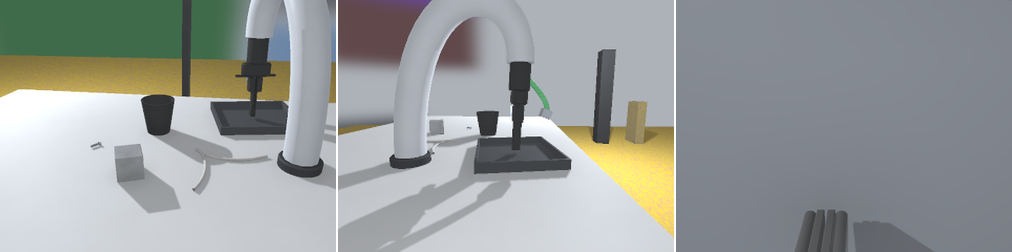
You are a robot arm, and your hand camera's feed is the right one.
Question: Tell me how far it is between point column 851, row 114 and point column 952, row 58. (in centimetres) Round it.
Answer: About 3 cm.

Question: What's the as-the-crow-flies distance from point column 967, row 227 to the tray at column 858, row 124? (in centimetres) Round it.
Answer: About 6 cm.

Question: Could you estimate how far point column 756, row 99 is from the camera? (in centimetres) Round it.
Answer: About 10 cm.

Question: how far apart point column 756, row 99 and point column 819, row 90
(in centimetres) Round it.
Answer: About 2 cm.

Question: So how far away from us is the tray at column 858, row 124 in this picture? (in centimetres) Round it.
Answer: About 10 cm.

